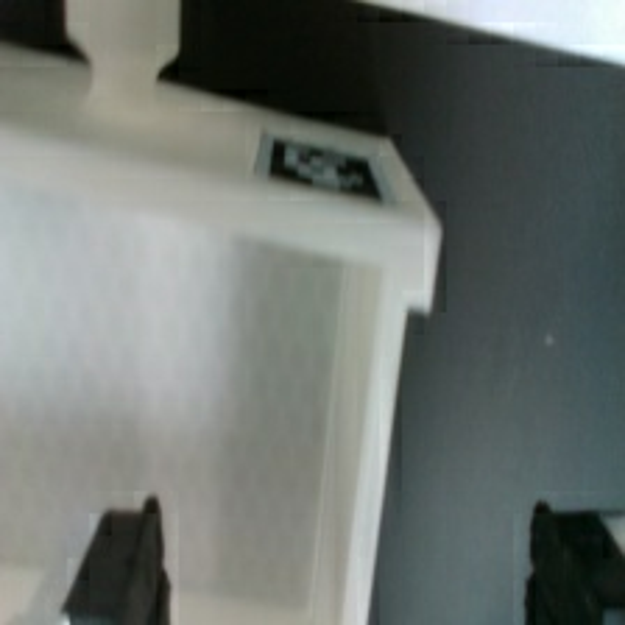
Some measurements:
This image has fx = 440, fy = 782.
further back: the spot at (x=325, y=230) or the spot at (x=18, y=325) = the spot at (x=18, y=325)
depth of the spot at (x=425, y=539) = 13cm
the spot at (x=68, y=205) observed depth = 11cm
farther from lens, the spot at (x=135, y=196) or the spot at (x=177, y=539) = the spot at (x=177, y=539)
the spot at (x=520, y=355) depth estimate = 12cm
Euclidean distance the spot at (x=520, y=355) to the spot at (x=18, y=325) = 13cm
